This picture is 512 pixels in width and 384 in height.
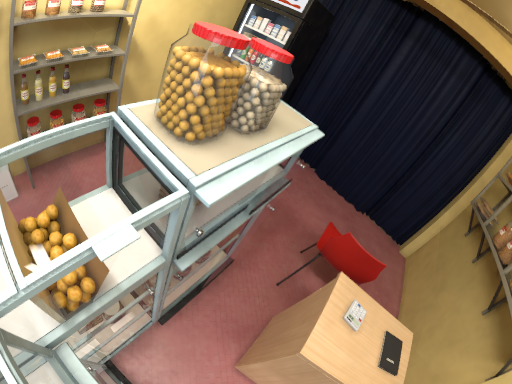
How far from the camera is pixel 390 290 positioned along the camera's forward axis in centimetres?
226.1

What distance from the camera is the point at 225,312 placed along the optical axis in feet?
4.795

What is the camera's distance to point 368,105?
2.472m

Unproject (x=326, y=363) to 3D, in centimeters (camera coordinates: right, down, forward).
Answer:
(27.6, 67.1, 72.7)

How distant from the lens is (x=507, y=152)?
1579 mm

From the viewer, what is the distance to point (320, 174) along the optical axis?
3170 millimetres

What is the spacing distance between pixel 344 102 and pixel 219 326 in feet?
9.011

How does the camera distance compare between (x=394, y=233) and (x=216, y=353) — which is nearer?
(x=216, y=353)

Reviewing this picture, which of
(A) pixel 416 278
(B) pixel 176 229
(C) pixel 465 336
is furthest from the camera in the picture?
(A) pixel 416 278

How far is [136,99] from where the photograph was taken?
2.016 m

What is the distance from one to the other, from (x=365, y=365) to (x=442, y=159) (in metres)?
2.554

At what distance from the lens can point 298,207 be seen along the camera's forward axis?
2584mm

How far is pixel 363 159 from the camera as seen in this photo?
9.051 ft

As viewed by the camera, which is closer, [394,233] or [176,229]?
[176,229]

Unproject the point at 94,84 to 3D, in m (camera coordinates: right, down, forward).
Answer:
(-1.277, -0.850, 1.429)

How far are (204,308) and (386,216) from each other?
2642mm

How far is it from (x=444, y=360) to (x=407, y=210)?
2068 mm

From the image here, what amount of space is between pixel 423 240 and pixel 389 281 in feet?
2.724

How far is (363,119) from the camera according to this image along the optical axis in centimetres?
256.3

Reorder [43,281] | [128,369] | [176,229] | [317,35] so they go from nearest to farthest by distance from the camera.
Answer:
[43,281], [176,229], [128,369], [317,35]

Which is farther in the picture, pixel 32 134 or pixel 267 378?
pixel 32 134

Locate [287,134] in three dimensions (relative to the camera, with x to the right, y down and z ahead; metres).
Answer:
(0.110, -0.201, 0.806)

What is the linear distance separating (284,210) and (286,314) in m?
1.254
